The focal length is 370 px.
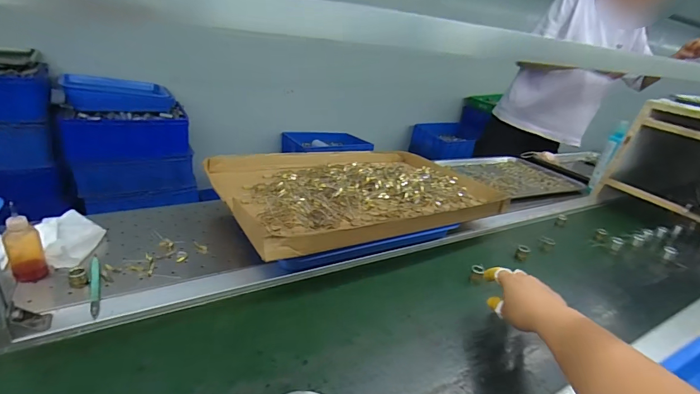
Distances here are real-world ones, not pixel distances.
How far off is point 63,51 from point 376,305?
1.714 metres

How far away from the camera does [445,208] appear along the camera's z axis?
72.4 centimetres

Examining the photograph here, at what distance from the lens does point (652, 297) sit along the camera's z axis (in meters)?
0.614

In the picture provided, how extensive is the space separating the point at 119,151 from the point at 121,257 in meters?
1.128

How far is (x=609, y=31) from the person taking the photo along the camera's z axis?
1.319 metres

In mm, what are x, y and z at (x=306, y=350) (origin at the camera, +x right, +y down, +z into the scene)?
(-52, 183, 438)

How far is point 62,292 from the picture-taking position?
0.482 metres

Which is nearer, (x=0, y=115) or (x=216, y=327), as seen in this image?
(x=216, y=327)

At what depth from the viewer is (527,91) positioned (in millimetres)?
1383

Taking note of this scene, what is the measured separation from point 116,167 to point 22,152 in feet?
0.935

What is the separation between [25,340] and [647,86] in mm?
1853

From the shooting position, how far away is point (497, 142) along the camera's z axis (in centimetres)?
155.8

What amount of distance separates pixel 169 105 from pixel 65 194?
0.519 meters

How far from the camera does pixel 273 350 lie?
43.0 centimetres

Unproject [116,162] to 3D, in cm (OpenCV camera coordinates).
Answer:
(-92.9, -13.6, 145.9)

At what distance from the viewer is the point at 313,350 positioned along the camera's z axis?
0.439 meters

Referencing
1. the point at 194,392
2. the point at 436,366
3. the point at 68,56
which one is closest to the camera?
the point at 194,392

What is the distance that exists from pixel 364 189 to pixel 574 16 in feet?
3.516

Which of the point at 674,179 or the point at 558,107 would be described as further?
the point at 558,107

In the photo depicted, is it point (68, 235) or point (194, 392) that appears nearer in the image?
point (194, 392)

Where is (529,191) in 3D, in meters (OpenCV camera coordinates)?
(0.486, -0.013, 0.993)

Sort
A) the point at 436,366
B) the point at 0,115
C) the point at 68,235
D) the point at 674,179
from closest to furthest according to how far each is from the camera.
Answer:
the point at 436,366 → the point at 68,235 → the point at 674,179 → the point at 0,115

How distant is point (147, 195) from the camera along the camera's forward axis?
1.523m
